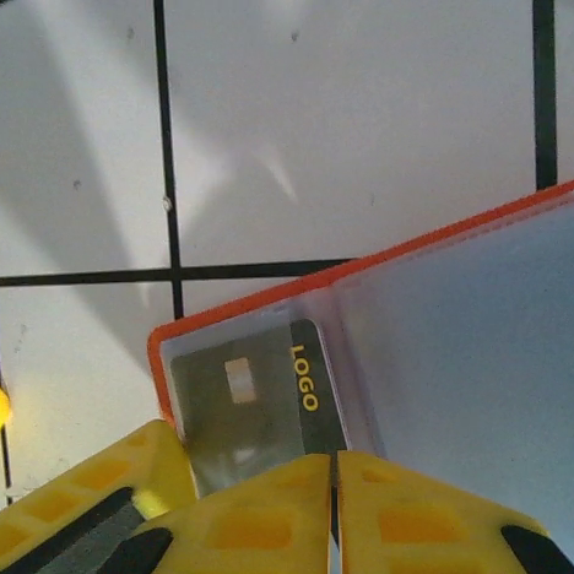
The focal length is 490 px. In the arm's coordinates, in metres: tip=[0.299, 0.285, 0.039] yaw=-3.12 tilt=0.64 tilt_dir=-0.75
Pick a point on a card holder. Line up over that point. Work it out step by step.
Card holder: pixel (505, 319)
Going straight down, the gripper lands at: (376, 444)
Offset right in the picture ≈ 0.029 m
Offset up in the picture ≈ 0.029 m
Picture right, in the arm's axes = (cos(yaw), sin(yaw)) = (cos(-3.12), sin(-3.12)) = (-1.000, -0.022)
Picture up, in the arm's axes = (-sin(yaw), cos(yaw)) = (0.022, -1.000)
Move = offset right · picture right + offset up · picture up = 0.029 · (-1.000, -0.022) + 0.029 · (0.022, -1.000) = (-0.028, -0.030) m
Goal = tip + move = (0.299, 0.285) + (-0.028, -0.030) = (0.271, 0.255) m
Distance to move = √((-0.028)² + (-0.030)²) = 0.041 m
Lined up before moving (within 0.02 m)? 0.041 ≥ 0.02, so no
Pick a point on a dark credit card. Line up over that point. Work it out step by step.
Dark credit card: pixel (252, 406)
Going straight down, the gripper lands at: (376, 444)
Offset right in the picture ≈ -0.033 m
Offset up in the picture ≈ 0.007 m
Picture right, in the arm's axes = (cos(yaw), sin(yaw)) = (cos(-3.12), sin(-3.12)) = (-1.000, -0.022)
Picture up, in the arm's axes = (-sin(yaw), cos(yaw)) = (0.022, -1.000)
Move = offset right · picture right + offset up · picture up = -0.033 · (-1.000, -0.022) + 0.007 · (0.022, -1.000) = (0.033, -0.006) m
Goal = tip + move = (0.299, 0.285) + (0.033, -0.006) = (0.332, 0.279) m
Distance to move = √(0.033² + (-0.006)²) = 0.034 m
Lined up before moving (within 0.02 m)? 0.034 ≥ 0.02, so no
